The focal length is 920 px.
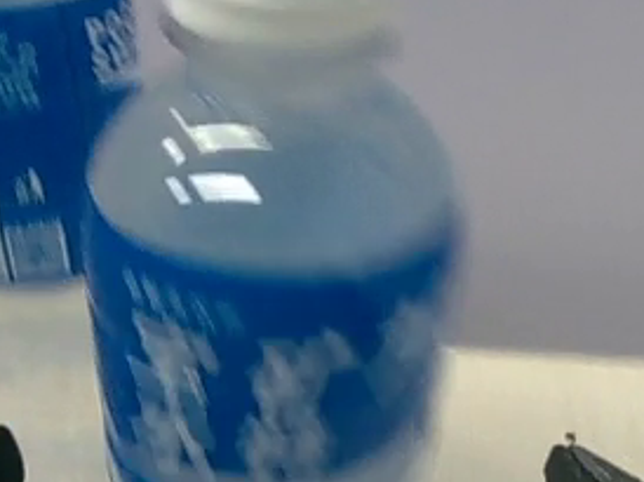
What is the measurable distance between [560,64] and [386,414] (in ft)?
0.786

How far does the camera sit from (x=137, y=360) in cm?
14.7

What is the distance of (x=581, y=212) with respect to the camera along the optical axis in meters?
0.385

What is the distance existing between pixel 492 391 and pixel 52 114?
0.697 ft

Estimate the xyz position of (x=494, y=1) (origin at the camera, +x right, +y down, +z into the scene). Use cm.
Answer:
(6.3, -8.7, 35.0)

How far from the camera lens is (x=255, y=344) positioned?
0.450ft

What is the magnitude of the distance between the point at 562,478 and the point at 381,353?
0.034m

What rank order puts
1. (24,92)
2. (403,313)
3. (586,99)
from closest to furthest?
(403,313)
(24,92)
(586,99)

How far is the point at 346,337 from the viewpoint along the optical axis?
0.139 metres

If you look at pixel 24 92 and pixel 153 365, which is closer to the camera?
pixel 153 365

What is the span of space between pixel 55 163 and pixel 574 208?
24.3cm

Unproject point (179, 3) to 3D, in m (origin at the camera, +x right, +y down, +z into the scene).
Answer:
(-0.021, -0.034, 0.139)

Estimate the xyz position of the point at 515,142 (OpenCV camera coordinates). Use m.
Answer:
(0.077, -0.038, 0.375)

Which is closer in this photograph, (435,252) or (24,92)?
(435,252)

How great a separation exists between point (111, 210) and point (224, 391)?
3.3 centimetres

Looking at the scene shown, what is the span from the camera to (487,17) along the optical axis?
0.354m

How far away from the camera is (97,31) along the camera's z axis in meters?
0.203

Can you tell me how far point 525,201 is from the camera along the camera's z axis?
38.7 cm

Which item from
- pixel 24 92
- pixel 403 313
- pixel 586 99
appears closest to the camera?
pixel 403 313

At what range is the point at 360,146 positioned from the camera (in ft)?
0.472

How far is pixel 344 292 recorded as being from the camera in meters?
0.136

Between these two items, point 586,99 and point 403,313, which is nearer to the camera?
point 403,313

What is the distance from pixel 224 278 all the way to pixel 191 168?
1.8 centimetres
